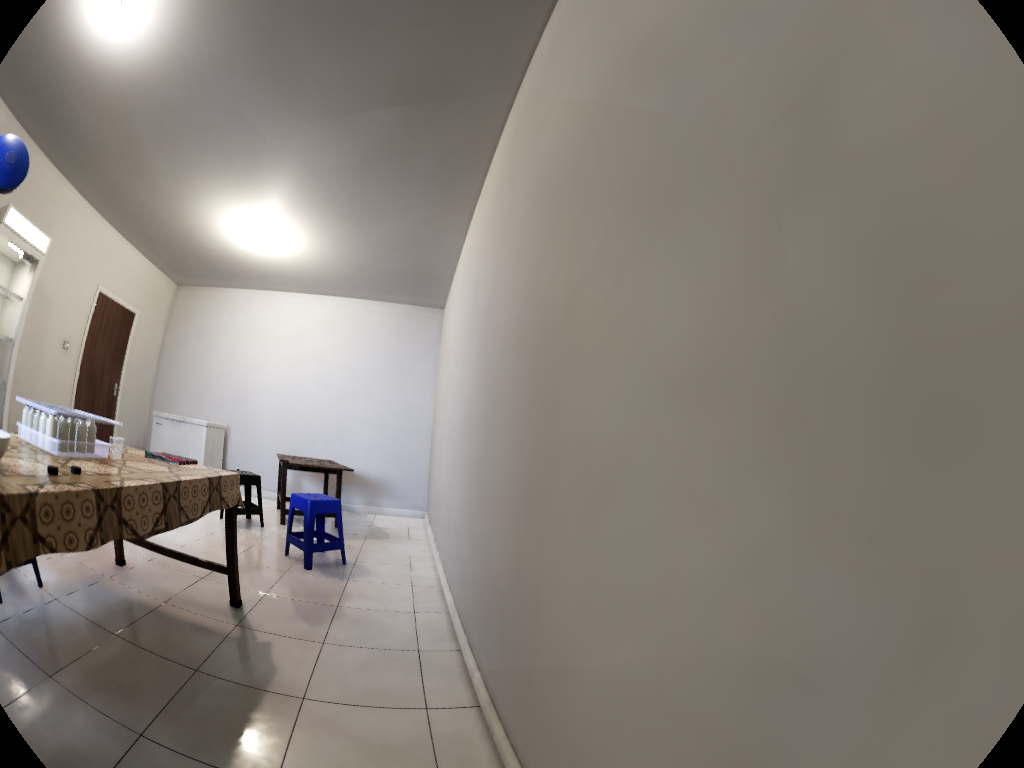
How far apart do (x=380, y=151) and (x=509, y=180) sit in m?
1.229

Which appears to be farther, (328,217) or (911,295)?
(328,217)

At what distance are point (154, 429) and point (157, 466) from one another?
345.6cm

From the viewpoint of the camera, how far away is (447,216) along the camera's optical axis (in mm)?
2717

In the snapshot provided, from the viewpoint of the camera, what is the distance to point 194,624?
2.727 ft

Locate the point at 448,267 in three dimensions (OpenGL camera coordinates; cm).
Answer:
(-65.3, 119.9, -357.8)

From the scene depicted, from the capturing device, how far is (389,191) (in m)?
2.380

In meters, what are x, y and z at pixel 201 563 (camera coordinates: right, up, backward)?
(-1.435, -0.830, -1.098)

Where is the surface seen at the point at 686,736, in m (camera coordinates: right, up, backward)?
(0.170, -0.343, -0.204)

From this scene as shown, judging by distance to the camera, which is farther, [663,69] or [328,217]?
[328,217]

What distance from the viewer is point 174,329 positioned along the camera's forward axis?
353.8cm

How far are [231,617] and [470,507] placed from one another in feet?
4.041

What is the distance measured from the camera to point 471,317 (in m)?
1.943

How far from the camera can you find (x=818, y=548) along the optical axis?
0.166 m

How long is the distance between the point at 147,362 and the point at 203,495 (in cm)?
444.1

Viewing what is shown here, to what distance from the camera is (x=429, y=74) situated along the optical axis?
1.388 m

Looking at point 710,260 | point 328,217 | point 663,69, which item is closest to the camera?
point 710,260

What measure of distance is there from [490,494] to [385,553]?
6.500 feet

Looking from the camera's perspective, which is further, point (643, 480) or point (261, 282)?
point (261, 282)

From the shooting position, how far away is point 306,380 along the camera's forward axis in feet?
13.285

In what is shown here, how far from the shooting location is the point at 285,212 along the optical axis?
2.499 metres

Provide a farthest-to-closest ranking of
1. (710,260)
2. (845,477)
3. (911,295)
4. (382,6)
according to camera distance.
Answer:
(382,6)
(710,260)
(845,477)
(911,295)

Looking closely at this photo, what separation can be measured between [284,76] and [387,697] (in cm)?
289.0
